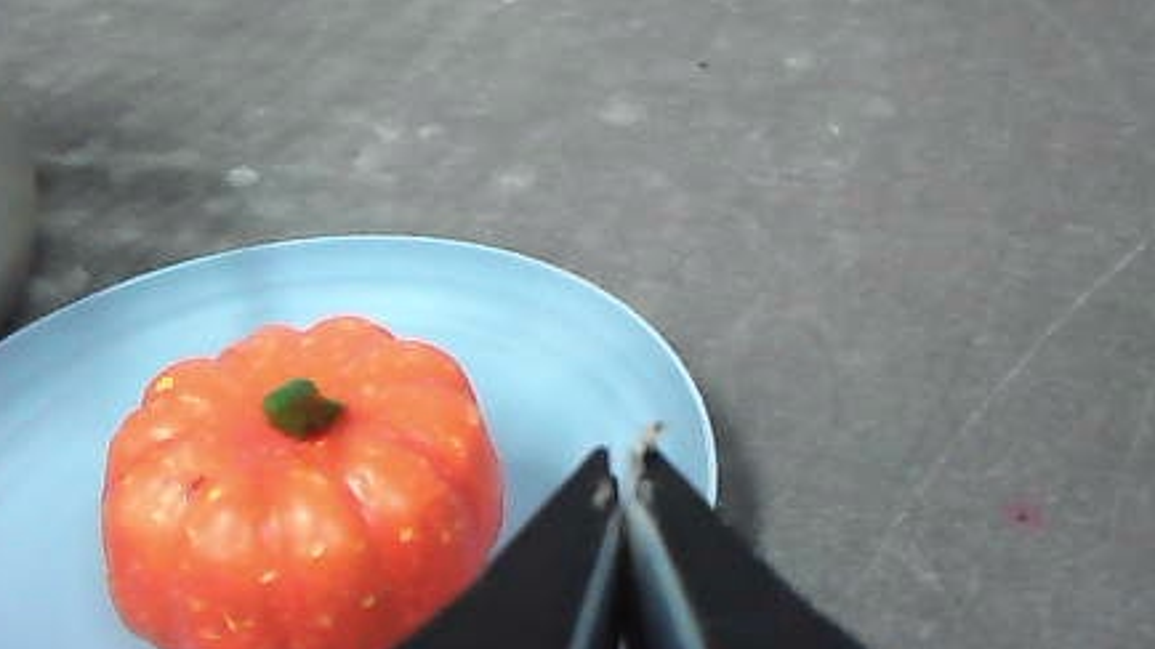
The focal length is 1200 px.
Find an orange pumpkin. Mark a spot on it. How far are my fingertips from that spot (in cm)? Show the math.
Where the fingertips would meet: pixel (624, 478), depth ~ 13.4 cm
Orange pumpkin: pixel (304, 482), depth ~ 22.6 cm
Forward = object depth - fingertip depth = 22.6 - 13.4 = 9.2 cm
Right of the fingertips ~ -6.0 cm
Down from the fingertips ~ 1.9 cm
Distance = sqrt(forward**2 + right**2 + down**2) = sqrt(9.2**2 + (-6.0)**2 + 1.9**2) = 11.1 cm
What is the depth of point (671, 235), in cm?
39.9
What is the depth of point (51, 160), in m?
0.455
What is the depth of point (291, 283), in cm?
35.1
